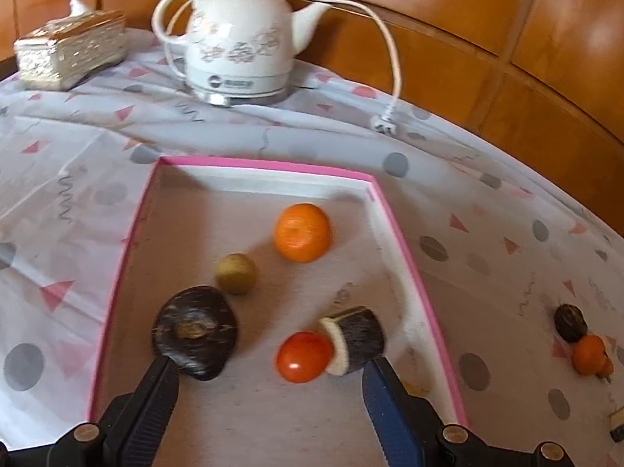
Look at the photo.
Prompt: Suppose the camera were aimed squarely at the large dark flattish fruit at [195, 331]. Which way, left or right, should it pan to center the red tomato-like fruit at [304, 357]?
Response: right

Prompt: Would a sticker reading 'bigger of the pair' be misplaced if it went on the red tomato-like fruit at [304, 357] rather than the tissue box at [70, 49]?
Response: yes

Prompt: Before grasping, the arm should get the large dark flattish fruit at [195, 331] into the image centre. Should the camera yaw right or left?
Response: left

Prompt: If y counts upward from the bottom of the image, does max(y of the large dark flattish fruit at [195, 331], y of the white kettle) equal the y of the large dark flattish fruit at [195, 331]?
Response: no

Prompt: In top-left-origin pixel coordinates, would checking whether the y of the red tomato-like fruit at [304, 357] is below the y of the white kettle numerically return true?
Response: no

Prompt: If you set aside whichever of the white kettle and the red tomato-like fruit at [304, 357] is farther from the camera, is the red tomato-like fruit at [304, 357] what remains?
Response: yes

